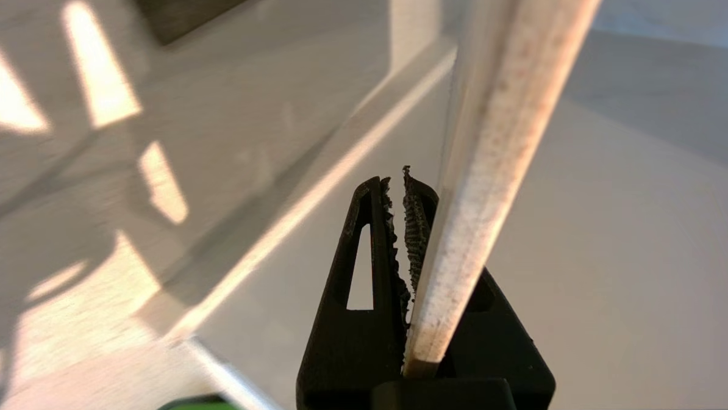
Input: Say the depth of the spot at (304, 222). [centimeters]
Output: approx. 37.7 centimeters
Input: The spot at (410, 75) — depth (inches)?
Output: approx. 19.4 inches
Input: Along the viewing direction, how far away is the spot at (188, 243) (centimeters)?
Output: approx. 34.1 centimeters
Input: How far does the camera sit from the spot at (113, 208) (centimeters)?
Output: approx. 27.4 centimeters
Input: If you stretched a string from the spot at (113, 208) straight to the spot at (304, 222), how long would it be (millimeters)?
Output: approx. 159 millimeters
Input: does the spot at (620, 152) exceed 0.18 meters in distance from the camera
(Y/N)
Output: Y
